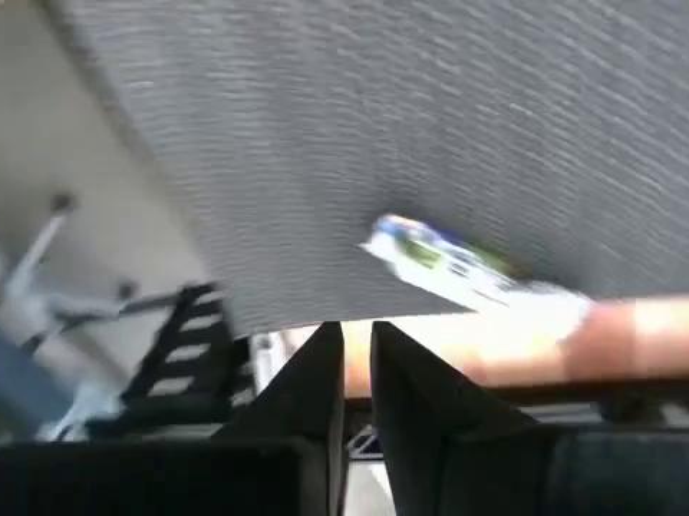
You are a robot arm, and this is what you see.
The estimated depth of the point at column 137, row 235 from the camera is 1172 mm.
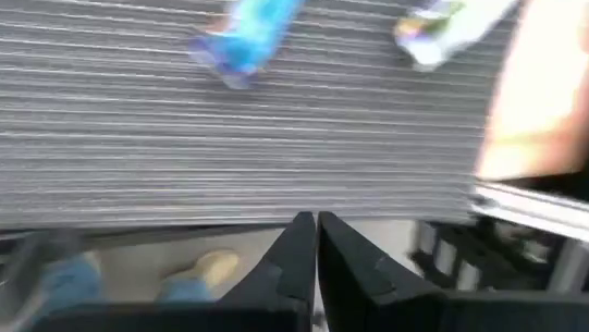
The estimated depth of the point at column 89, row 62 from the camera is 194 mm.
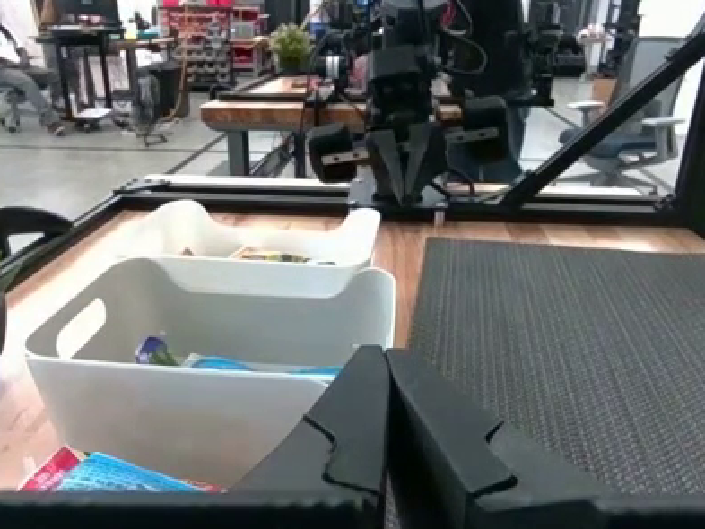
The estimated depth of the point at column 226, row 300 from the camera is 417 mm.
